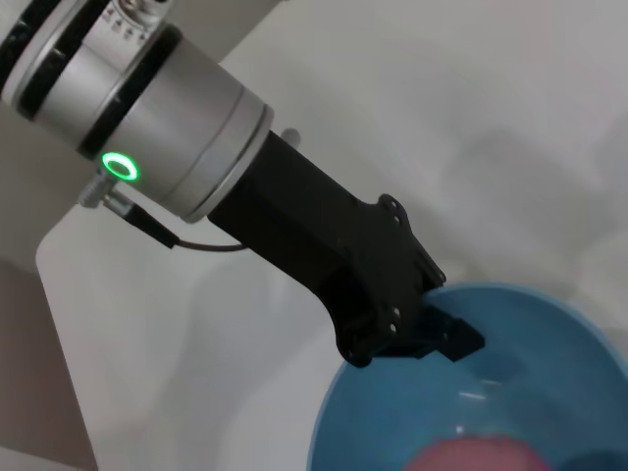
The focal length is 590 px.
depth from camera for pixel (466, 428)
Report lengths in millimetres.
About 331 millimetres.
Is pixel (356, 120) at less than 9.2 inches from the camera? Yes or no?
No.
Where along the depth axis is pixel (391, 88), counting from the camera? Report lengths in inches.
About 19.8 inches.
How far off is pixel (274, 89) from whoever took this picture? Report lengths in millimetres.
About 588 millimetres.
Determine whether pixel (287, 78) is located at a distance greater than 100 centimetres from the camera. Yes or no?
No.
